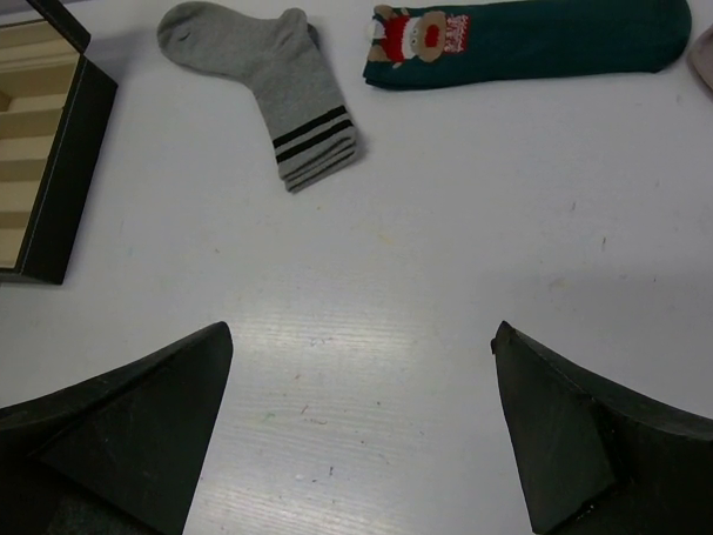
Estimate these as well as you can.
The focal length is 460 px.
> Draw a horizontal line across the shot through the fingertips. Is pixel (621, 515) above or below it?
Below.
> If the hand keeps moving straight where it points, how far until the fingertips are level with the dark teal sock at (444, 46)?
~35.1 cm.
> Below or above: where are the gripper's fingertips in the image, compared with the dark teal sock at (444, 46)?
Below.
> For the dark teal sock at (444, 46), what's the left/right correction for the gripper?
6.4 cm right.
